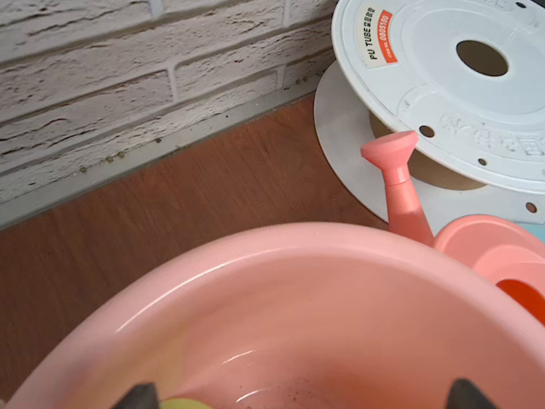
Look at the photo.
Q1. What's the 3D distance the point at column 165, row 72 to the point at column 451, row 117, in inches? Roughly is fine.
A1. 10 in

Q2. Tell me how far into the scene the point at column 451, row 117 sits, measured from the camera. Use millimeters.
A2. 295 mm

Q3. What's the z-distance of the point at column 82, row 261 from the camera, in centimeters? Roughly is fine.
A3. 32 cm

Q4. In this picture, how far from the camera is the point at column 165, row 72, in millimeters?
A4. 343 mm

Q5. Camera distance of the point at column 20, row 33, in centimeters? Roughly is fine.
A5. 26 cm

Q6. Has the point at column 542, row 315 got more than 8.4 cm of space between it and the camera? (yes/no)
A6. yes

